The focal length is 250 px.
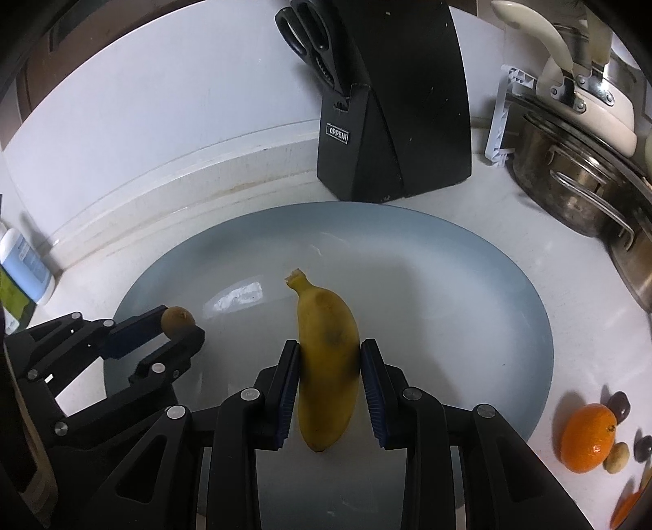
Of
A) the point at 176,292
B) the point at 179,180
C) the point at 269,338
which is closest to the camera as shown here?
the point at 269,338

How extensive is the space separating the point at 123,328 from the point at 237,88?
249mm

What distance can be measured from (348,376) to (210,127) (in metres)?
0.280

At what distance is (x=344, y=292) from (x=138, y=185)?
28.1 centimetres

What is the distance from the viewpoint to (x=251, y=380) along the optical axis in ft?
0.443

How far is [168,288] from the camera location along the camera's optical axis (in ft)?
0.567

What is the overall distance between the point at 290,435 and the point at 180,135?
0.302 metres

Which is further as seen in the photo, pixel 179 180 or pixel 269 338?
pixel 179 180

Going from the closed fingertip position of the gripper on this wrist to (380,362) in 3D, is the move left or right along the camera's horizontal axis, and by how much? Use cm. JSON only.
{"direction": "right", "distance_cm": 1.9}

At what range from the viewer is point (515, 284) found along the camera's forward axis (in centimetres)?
14.2

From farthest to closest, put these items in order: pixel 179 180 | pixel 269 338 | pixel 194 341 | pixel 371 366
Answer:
pixel 179 180 > pixel 269 338 > pixel 194 341 > pixel 371 366

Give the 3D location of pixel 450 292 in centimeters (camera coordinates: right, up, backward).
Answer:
(8.5, -0.9, -16.3)

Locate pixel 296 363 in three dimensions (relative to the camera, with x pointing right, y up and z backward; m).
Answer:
(-0.014, -0.036, -0.104)

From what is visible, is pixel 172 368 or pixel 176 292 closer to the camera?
pixel 172 368

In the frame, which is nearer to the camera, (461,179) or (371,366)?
(371,366)

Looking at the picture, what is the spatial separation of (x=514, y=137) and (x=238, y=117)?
37.8 centimetres

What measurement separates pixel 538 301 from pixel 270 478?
0.195 metres

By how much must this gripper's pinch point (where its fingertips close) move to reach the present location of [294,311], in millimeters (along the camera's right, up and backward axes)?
(-24, 16, -34)

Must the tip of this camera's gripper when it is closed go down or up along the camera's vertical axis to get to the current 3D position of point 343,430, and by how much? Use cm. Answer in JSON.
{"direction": "down", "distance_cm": 3.5}

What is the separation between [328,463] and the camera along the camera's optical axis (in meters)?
0.103

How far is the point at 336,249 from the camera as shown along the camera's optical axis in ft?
0.634

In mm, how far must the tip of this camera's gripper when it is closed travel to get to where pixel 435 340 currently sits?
66

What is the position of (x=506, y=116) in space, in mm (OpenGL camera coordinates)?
(243, 224, -225)

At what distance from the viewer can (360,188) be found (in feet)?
0.696

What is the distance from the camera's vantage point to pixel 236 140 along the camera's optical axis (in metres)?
0.243

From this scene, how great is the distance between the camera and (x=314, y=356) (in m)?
0.107

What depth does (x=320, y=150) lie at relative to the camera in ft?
0.793
